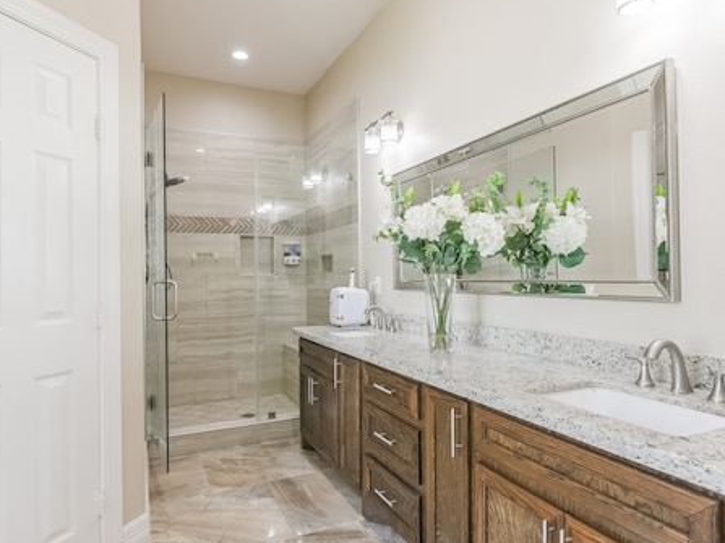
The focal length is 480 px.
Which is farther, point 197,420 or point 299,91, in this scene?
point 299,91

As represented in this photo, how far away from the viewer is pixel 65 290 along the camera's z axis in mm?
1893

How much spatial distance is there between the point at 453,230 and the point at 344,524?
1.54 meters

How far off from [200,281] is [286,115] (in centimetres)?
175

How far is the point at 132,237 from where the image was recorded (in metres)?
2.20

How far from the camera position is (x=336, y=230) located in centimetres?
389

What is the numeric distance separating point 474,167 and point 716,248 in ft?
3.85

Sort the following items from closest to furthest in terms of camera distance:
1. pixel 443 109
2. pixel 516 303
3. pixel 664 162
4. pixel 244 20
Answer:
pixel 664 162, pixel 516 303, pixel 443 109, pixel 244 20

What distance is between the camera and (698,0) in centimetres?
142

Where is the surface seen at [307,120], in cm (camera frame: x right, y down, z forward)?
(-53, -144, 461)

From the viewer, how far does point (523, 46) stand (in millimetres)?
2047

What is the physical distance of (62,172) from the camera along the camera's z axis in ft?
6.16

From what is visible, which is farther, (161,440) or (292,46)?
(292,46)

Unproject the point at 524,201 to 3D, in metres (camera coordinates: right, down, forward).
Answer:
(0.69, -0.30, 2.05)

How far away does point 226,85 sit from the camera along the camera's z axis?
14.2 ft

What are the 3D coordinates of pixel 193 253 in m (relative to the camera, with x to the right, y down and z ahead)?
(-1.47, -0.16, 4.23)

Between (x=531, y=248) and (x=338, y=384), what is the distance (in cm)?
128

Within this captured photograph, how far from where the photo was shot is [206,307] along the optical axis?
4.28m

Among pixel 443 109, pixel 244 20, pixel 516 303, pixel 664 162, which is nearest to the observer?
pixel 664 162

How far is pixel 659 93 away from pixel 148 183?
2.63 meters

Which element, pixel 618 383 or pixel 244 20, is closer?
pixel 618 383

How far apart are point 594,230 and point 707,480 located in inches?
41.3

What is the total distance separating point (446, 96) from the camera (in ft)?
8.43
